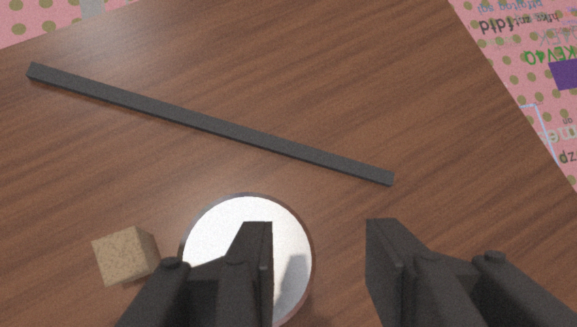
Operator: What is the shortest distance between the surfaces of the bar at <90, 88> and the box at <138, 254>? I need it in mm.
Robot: 79
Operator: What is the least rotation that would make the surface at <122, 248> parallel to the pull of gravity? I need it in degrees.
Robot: 90
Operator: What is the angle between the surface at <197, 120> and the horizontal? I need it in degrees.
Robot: 0
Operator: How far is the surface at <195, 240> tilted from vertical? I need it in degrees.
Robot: 90
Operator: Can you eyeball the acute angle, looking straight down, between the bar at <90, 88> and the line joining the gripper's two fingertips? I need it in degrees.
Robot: 15
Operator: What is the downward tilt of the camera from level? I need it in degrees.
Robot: 72
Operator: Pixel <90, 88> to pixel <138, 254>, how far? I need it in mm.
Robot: 139
